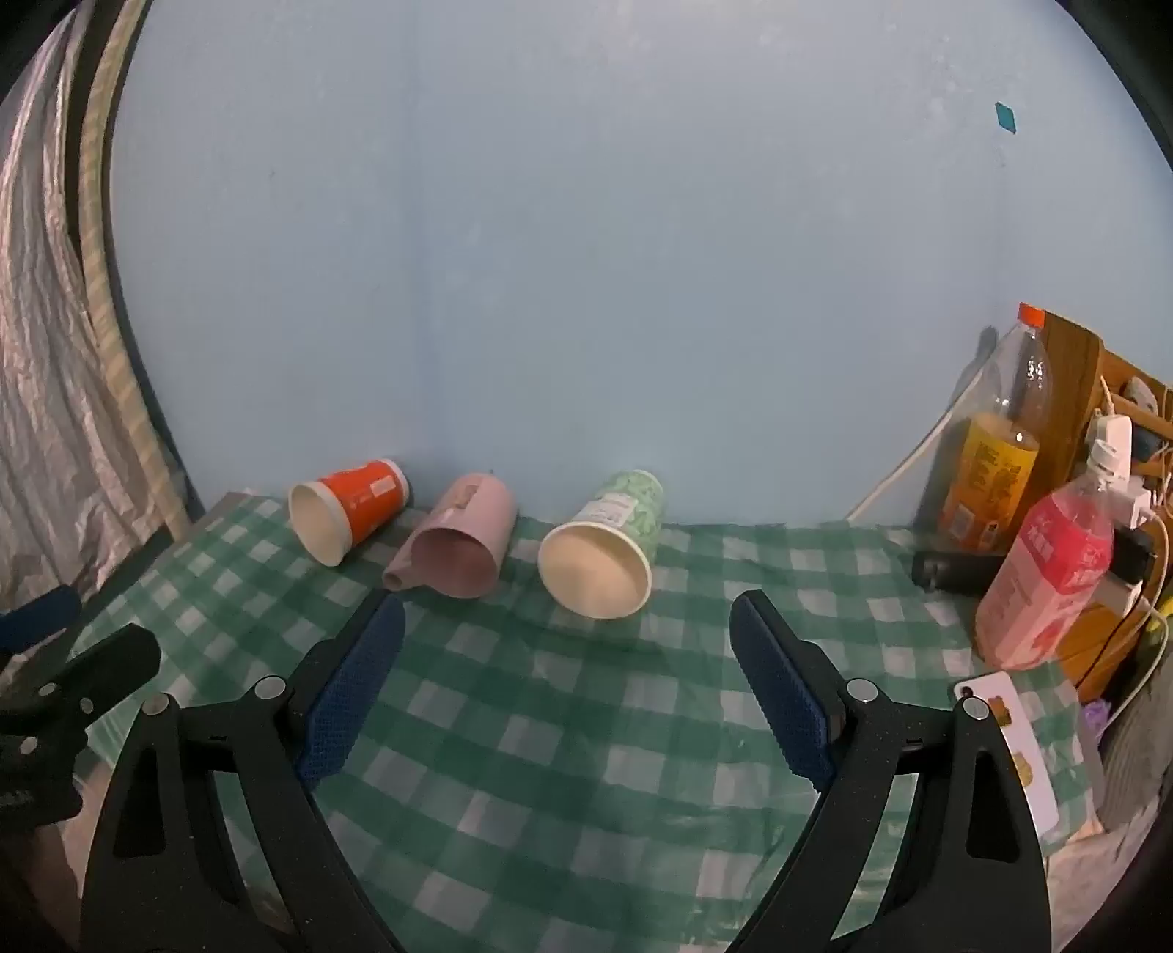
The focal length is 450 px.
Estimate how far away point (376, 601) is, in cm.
9.5
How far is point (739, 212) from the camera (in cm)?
29.9
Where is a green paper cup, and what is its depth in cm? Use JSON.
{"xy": [592, 561], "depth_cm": 38.3}
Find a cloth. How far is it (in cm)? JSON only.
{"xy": [551, 779], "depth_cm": 22.5}
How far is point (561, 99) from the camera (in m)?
0.27
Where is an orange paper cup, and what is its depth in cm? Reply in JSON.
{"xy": [336, 511], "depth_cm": 36.4}
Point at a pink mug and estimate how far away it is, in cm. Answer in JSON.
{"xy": [454, 554], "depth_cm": 37.8}
